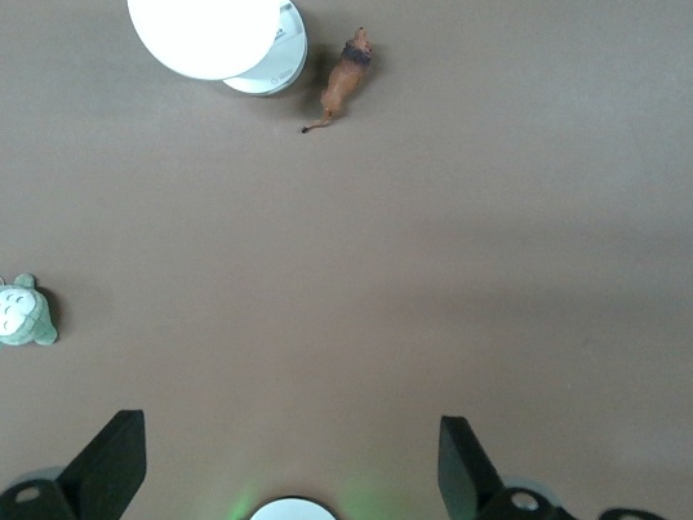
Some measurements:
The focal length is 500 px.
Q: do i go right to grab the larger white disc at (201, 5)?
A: No.
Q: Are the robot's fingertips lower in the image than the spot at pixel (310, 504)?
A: No.
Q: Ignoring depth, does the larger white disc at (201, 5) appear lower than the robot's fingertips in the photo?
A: No.
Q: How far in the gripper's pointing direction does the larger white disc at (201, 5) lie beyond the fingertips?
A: 24.1 centimetres forward.
